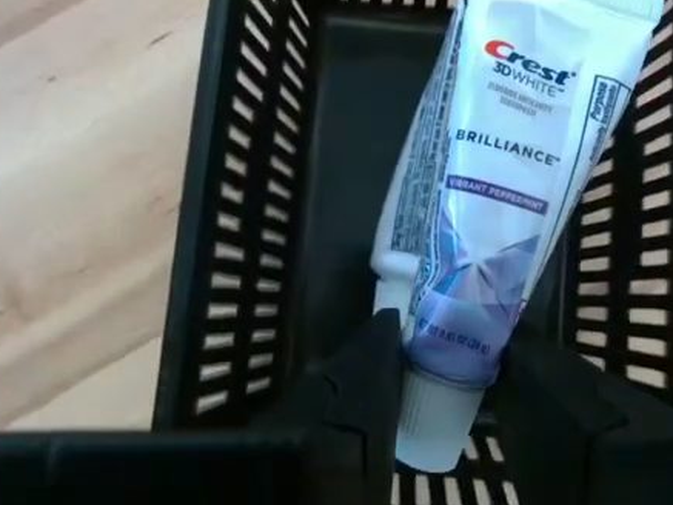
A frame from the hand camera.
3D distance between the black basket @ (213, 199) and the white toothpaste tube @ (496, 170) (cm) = 6.2
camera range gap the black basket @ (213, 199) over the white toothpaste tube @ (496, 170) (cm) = 3.7
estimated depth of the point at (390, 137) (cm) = 15.4
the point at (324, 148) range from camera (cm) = 15.6
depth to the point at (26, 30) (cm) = 17.5
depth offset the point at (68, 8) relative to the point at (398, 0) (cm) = 2.3
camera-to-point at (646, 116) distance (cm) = 11.1
